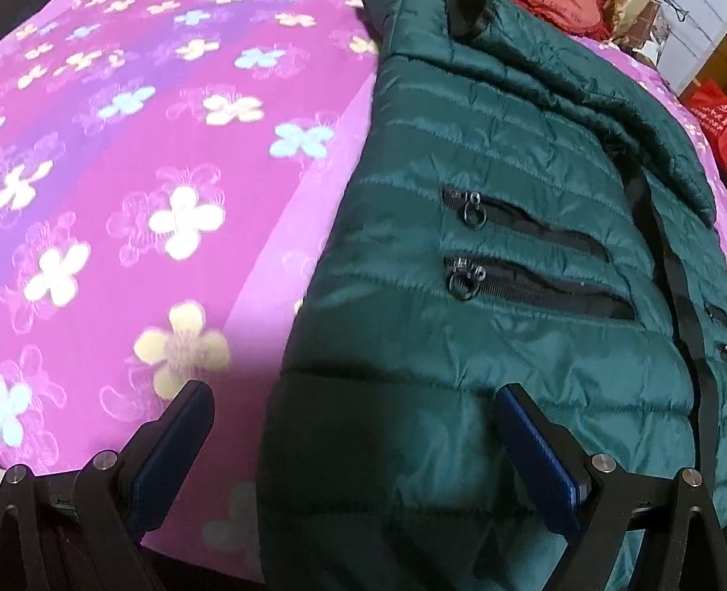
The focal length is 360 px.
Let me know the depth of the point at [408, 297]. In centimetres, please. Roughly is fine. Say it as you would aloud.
fourteen centimetres
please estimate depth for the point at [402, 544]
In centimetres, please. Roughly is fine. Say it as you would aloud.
nine centimetres
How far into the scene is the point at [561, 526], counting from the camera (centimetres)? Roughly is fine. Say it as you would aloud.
six centimetres
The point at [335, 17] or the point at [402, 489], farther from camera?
the point at [335, 17]
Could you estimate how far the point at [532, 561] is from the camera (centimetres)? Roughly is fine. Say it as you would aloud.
nine centimetres
